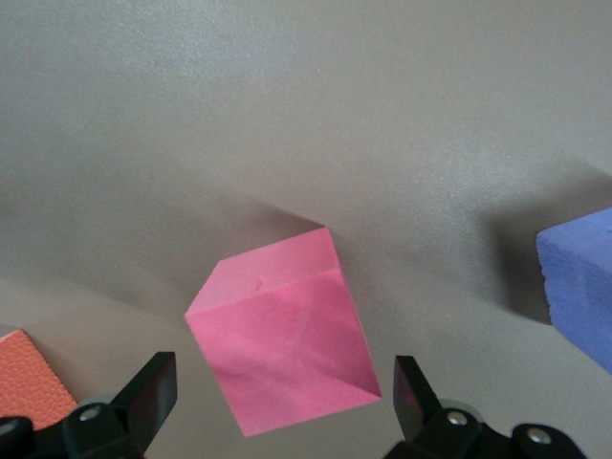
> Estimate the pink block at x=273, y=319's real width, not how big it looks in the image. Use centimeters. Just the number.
5.9
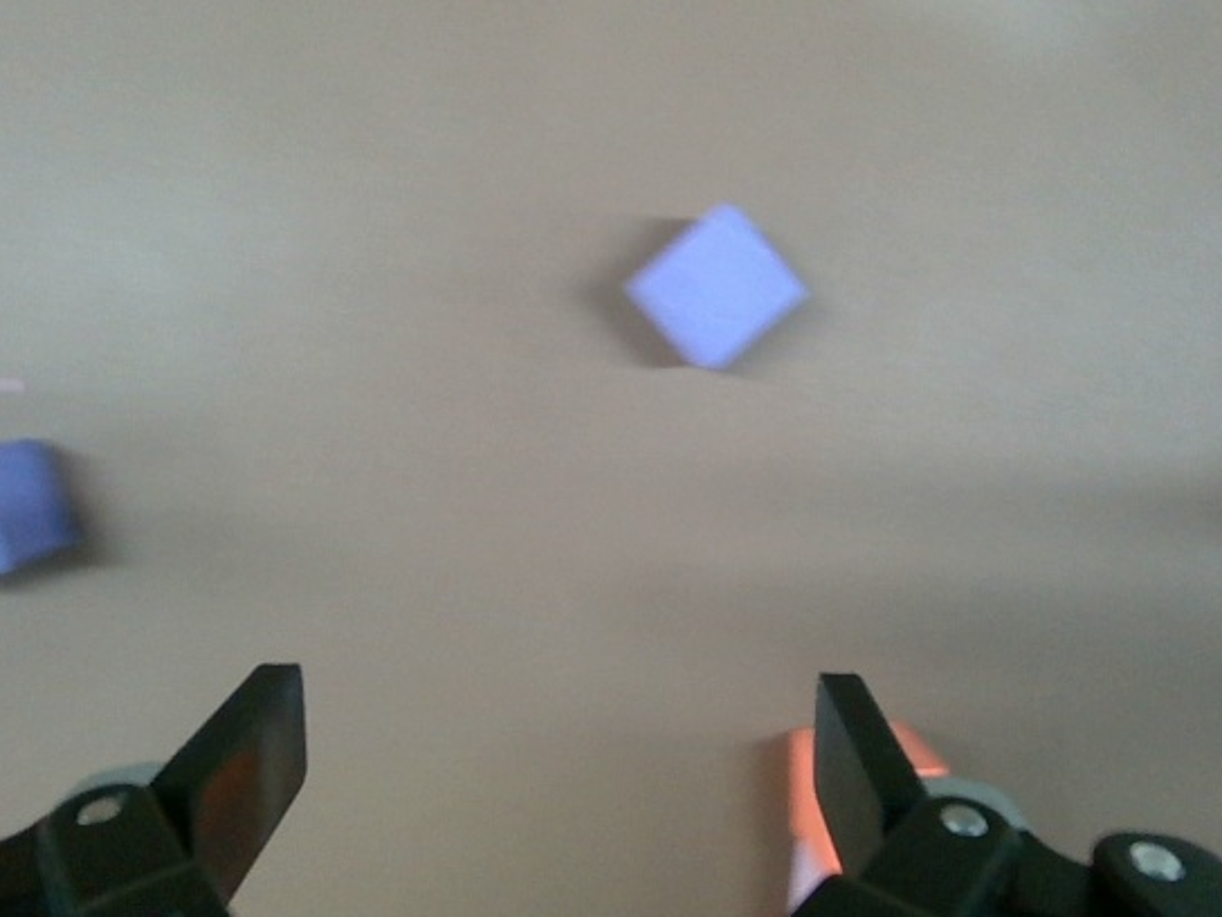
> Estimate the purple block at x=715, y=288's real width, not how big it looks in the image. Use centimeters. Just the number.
6.6
